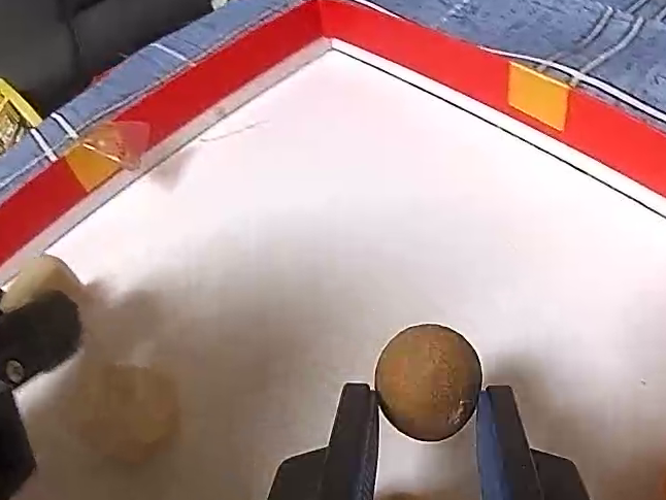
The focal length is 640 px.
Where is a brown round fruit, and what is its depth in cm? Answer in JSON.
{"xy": [428, 375], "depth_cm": 11.2}
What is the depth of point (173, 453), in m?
0.161
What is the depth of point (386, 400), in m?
0.116
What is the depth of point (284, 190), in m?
0.221
